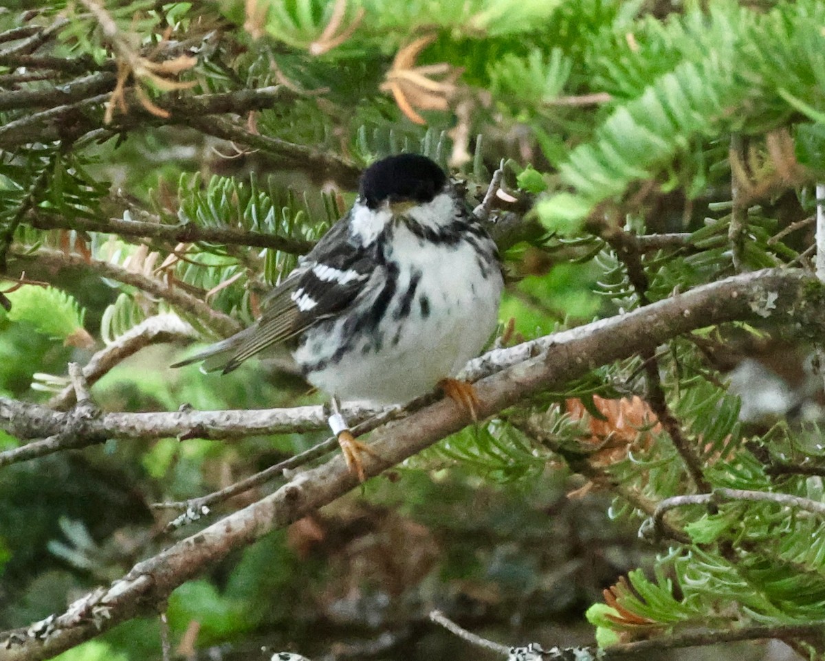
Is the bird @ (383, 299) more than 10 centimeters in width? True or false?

False

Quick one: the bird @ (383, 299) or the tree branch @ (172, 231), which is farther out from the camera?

bird

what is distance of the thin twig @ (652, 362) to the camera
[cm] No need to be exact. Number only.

25

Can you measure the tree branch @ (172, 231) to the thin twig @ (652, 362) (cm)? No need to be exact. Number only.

9

